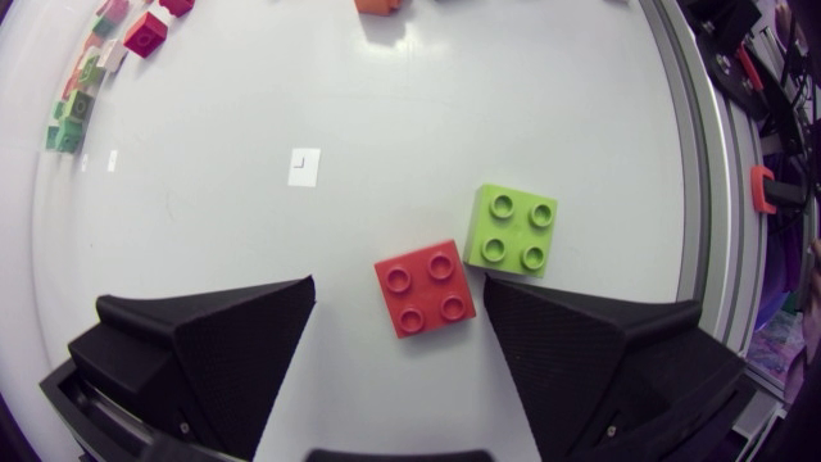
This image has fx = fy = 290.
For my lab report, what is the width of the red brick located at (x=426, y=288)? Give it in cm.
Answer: Roughly 3.1 cm.
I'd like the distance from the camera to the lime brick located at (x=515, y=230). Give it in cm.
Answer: Roughly 10.2 cm.
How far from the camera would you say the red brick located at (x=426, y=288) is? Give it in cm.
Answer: Roughly 10.4 cm.
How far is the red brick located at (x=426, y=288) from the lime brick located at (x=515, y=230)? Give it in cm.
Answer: Roughly 3.9 cm.
